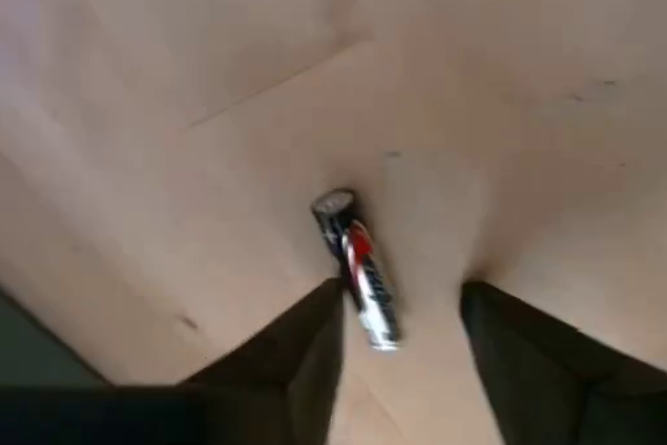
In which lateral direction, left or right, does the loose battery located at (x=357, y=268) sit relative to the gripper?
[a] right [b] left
b
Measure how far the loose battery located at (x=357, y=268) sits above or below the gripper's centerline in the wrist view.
0.019 m up
